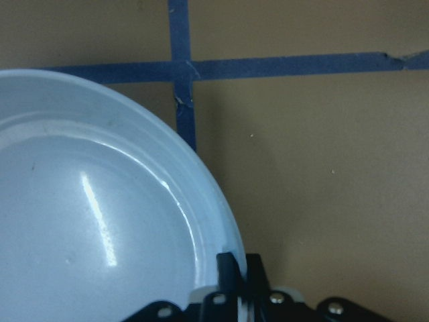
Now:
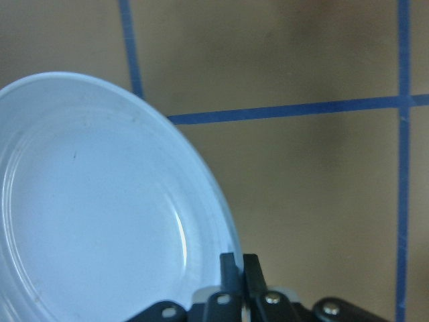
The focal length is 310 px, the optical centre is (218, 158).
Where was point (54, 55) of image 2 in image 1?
out of view
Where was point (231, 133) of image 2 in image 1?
out of view
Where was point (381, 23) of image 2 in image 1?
out of view
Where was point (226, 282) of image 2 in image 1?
on the gripper
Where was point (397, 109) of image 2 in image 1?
[171, 84]
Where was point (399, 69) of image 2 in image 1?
[170, 13]
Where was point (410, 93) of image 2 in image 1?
[191, 58]
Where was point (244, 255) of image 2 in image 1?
on the gripper
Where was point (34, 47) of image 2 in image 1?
out of view
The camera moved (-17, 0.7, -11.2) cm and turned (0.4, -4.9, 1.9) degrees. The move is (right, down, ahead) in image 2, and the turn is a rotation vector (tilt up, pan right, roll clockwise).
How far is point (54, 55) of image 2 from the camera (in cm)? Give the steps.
In image 1: out of view, so can't triangulate
Estimated depth ~ 28.8 cm
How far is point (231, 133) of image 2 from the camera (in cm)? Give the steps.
In image 1: out of view, so can't triangulate
Estimated depth ~ 28.9 cm
